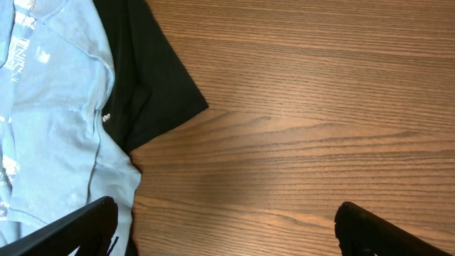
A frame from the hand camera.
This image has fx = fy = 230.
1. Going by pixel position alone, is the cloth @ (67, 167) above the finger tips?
Yes.
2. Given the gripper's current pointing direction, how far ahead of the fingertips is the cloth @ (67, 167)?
About 148 mm.
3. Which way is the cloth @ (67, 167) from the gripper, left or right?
It's left for the cloth @ (67, 167).
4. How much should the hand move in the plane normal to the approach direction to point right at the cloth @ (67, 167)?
It's 187 mm left and 86 mm down in the gripper's frame.
